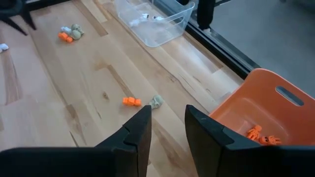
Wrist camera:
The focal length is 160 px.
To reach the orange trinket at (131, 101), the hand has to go left.
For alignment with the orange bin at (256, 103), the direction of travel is right.
